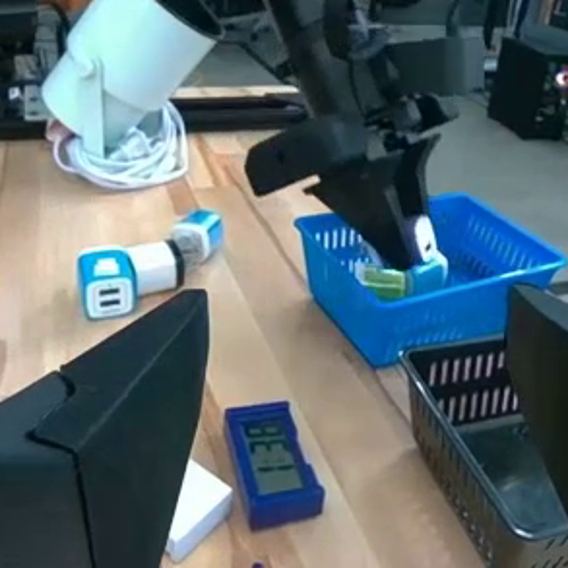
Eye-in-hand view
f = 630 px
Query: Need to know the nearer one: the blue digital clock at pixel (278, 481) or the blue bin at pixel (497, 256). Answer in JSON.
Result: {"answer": "blue digital clock"}
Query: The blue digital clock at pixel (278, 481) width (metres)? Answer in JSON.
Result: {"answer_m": 0.033}
